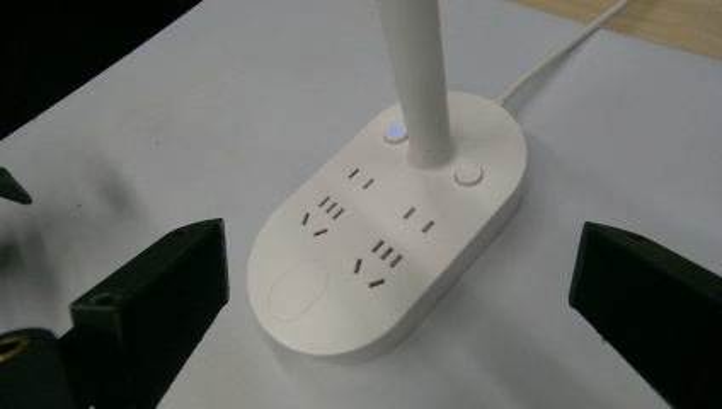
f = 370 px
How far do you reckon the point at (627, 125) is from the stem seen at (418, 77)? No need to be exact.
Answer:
15 cm
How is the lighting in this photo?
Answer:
Rather dim, with soft shadows
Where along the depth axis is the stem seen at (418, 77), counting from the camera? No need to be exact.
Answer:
15 cm
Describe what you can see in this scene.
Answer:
A white, rounded power strip base with several outlet slots and two round buttons sits on a pale surface, with a white post rising from it and a white cord running off behind. One of the buttons glows blue. Dark gripper fingers show at the left and right edges of the view.
